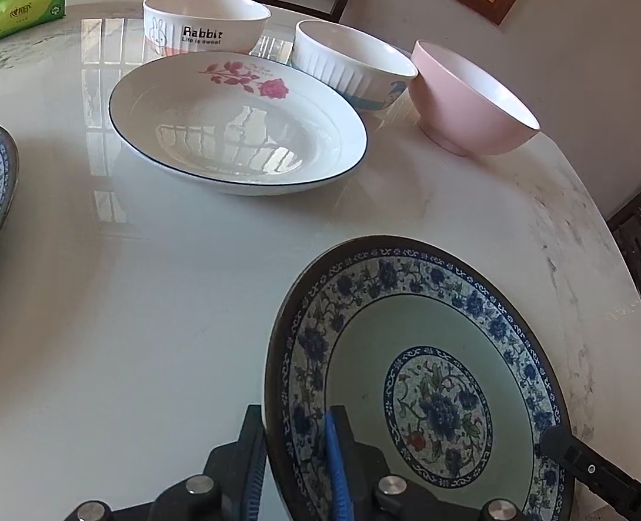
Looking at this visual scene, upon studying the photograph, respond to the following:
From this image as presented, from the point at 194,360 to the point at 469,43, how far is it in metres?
1.35

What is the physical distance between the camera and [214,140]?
0.23 metres

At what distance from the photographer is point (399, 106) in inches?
14.72

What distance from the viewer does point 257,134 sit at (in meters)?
0.24

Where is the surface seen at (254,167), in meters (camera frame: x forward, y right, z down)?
(0.222, -0.041, -0.060)

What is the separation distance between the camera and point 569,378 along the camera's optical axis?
229 millimetres

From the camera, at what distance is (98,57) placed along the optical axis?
0.855ft

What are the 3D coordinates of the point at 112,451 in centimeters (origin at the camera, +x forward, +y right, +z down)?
(10.5, -7.8, 6.9)

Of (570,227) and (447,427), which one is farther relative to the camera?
(570,227)

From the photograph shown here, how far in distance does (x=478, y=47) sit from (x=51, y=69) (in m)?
1.28

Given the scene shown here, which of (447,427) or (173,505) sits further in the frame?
(447,427)

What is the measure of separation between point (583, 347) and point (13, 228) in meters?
0.43

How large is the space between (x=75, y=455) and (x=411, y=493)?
11.9 centimetres

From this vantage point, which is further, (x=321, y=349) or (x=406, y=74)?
(x=406, y=74)

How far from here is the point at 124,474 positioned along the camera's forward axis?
4.01 inches

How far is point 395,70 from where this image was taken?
1.029ft

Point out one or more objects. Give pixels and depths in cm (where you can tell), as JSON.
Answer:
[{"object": "blue-and-white floral plate", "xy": [436, 383], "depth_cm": 17.0}, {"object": "white rose plate", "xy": [237, 124], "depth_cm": 24.5}, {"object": "green tissue pack", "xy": [16, 3]}, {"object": "white ribbed bowl", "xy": [353, 59]}, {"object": "pink bowl", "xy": [474, 97], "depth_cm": 26.4}, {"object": "white Rabbit bowl", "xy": [207, 21], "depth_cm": 22.4}]

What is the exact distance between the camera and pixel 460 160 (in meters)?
0.35
